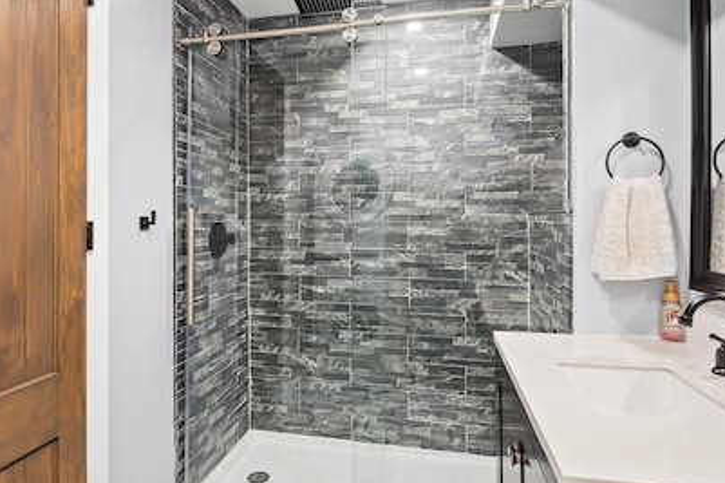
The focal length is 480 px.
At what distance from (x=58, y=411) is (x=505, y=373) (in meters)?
1.38

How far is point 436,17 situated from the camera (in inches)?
74.9

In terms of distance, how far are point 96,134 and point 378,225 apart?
1.15 m

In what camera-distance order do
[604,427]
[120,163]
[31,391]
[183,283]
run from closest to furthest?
[604,427] → [31,391] → [120,163] → [183,283]

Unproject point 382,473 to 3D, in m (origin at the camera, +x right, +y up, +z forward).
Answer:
(0.08, -1.00, 2.14)

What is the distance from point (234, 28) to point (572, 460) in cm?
246

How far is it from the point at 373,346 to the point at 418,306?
0.37 metres

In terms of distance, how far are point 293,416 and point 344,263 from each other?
798mm

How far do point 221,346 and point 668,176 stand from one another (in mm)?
1968

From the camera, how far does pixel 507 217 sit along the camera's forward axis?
247 centimetres

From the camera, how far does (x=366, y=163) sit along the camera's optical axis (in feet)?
6.87

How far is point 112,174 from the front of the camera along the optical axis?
1.60 metres

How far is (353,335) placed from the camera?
2.17m

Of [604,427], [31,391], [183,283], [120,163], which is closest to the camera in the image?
[604,427]

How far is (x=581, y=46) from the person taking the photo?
1.78 metres

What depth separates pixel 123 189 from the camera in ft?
5.47

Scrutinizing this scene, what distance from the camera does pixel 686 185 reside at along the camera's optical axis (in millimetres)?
1751

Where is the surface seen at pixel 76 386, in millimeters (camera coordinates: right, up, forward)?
(-911, -457, 1489)

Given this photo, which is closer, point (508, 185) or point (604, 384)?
point (604, 384)

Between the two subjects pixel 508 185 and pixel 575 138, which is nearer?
pixel 575 138

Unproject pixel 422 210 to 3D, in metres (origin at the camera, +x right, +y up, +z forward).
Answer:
(0.29, 0.16, 2.46)

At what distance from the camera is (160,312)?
192 centimetres

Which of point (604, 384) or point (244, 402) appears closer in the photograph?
point (604, 384)
